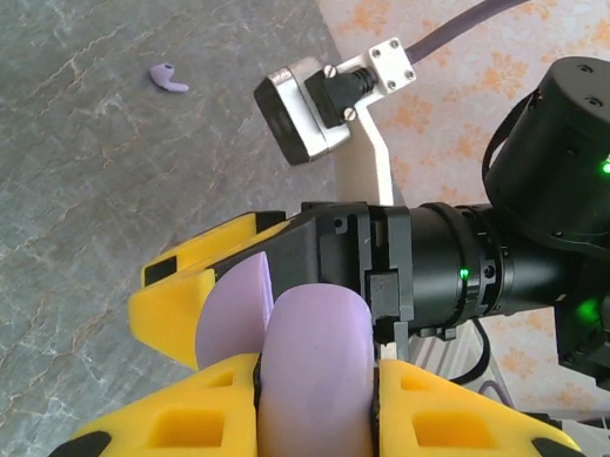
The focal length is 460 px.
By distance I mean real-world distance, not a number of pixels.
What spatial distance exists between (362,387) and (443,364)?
0.54 meters

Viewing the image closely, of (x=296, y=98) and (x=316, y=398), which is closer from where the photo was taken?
(x=316, y=398)

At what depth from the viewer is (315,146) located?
0.627 ft

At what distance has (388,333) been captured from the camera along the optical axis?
0.564 ft

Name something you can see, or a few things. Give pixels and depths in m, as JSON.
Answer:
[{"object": "purple charging case", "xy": [312, 365], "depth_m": 0.075}]

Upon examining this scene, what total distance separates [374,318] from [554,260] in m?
0.10

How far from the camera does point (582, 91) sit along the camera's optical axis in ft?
0.54

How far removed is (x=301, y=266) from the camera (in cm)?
15.1

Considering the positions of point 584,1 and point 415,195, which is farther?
point 415,195

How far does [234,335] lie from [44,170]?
20.6 centimetres

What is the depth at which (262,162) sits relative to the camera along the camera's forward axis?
40.5 centimetres

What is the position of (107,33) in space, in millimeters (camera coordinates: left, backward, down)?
(133, -308, -132)

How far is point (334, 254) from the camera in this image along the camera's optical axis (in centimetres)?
16.4

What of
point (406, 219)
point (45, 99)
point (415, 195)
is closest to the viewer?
point (406, 219)

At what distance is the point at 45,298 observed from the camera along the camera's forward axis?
242 mm

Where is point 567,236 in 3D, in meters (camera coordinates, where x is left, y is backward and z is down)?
(-0.107, -0.186, 0.003)

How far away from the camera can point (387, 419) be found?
0.07m

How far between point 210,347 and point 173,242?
0.713 feet
